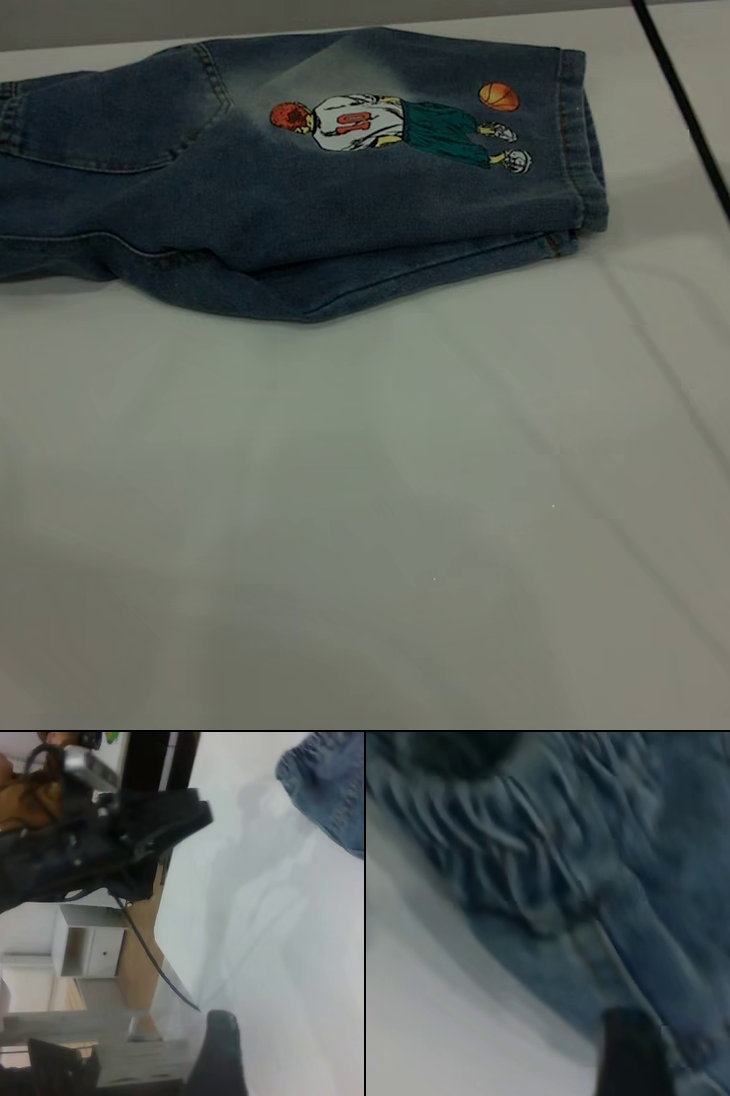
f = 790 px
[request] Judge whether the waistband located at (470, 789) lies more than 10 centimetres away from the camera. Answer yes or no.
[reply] yes
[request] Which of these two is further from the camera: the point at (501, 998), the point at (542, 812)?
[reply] the point at (501, 998)
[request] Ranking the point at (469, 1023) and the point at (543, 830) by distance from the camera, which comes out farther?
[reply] the point at (469, 1023)
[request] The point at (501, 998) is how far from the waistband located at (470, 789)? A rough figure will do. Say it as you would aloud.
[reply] eight centimetres
